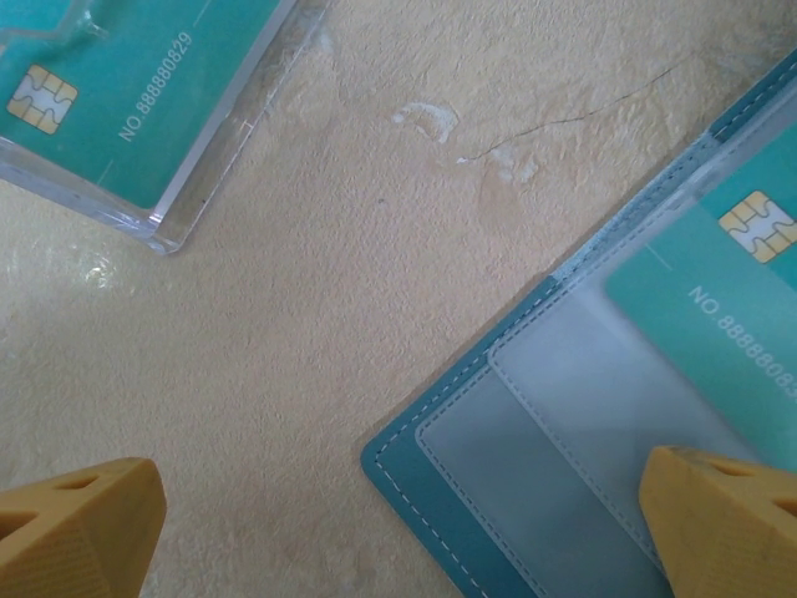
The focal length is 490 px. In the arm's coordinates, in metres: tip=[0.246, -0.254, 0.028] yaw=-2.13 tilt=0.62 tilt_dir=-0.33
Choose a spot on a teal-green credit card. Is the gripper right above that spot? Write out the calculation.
Teal-green credit card: at (710, 289)
Going straight down, the gripper lands at: (404, 464)
Error right in the image: about 0.060 m
Error up in the image: about 0.035 m
Image right, in the arm's axes = (cos(yaw), sin(yaw)) = (cos(-2.13), sin(-2.13)) = (-0.531, -0.848)
Image up, in the arm's axes = (-sin(yaw), cos(yaw)) = (0.848, -0.531)
Move = error right * image right + error up * image up = 0.060 * (-0.531, -0.848) + 0.035 * (0.848, -0.531) = (-0.002, -0.069) m
Goal = tip + move = (0.246, -0.254) + (-0.002, -0.069) = (0.244, -0.323) m
Distance to move = sqrt((-0.002)^2 + (-0.069)^2) = 0.069 m
Lined up (within 0.02 m)? 0.069 >= 0.02, so no
